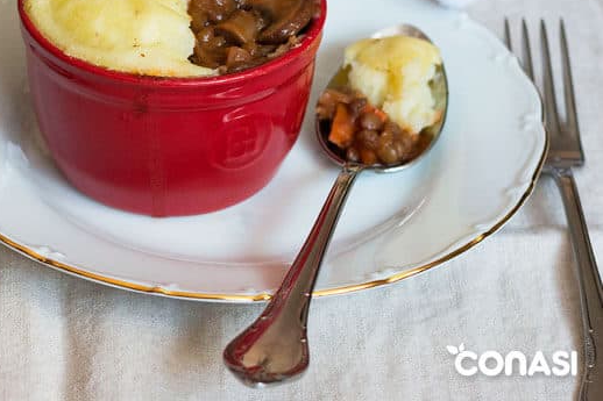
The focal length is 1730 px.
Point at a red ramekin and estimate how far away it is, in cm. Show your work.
Position in the image: (171, 119)
Edges: (43, 135), (306, 102)
Apparent size = sqrt((306 - 43)^2 + (135 - 102)^2) = 265 px
Physical size: about 8.2 cm
Depth = focal length * physical size / apparent size = 1730 * 8.2 / 265 = 53.5 cm
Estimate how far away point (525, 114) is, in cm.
57.2
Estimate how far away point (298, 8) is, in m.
0.547
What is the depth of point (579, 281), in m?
0.540
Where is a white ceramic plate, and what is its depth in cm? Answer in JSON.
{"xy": [252, 230], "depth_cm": 54.5}
